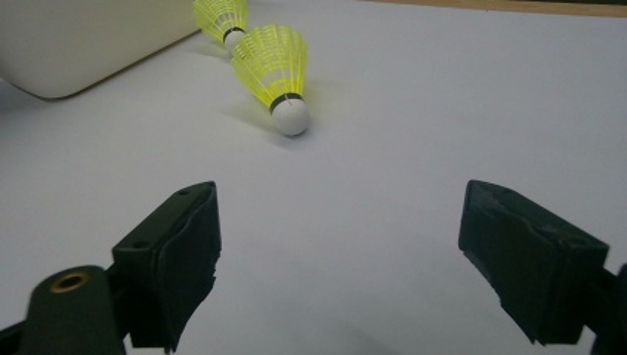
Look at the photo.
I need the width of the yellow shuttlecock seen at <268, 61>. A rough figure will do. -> Close to 5cm.
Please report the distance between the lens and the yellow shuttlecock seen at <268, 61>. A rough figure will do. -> The yellow shuttlecock seen at <268, 61> sits about 24cm away.
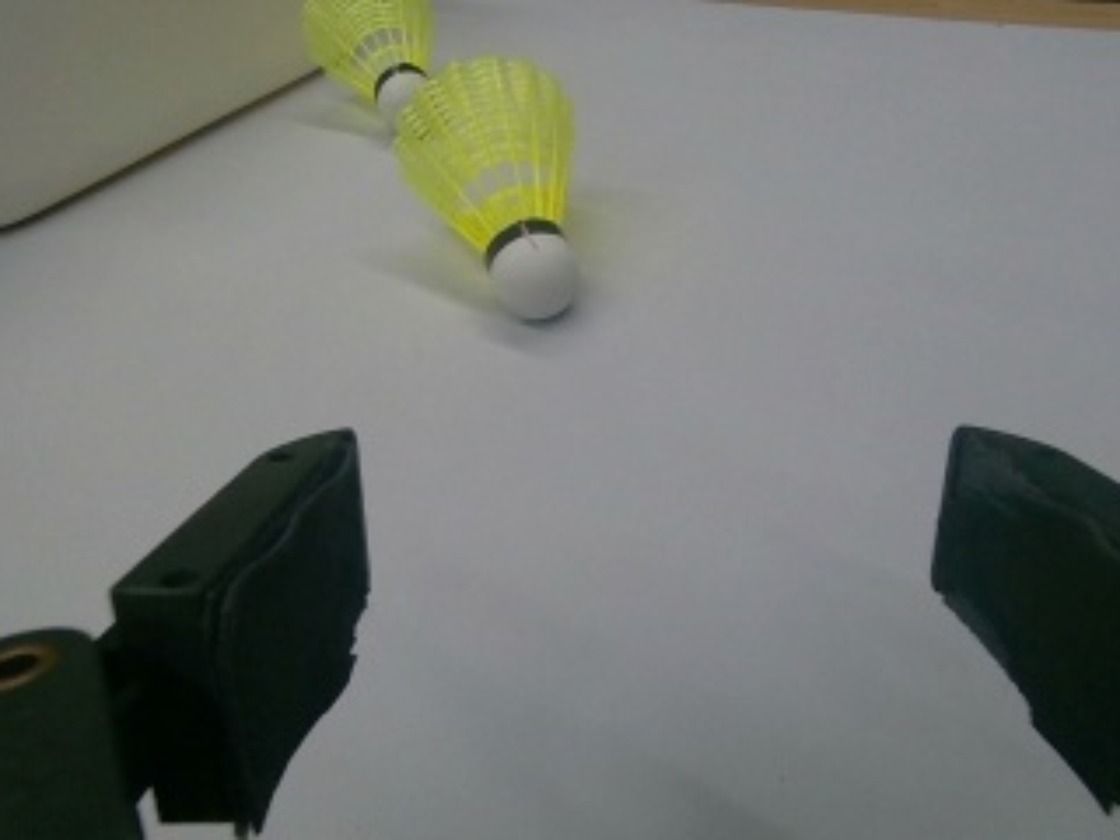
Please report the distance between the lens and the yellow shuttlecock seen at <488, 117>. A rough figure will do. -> The yellow shuttlecock seen at <488, 117> sits about 24cm away.
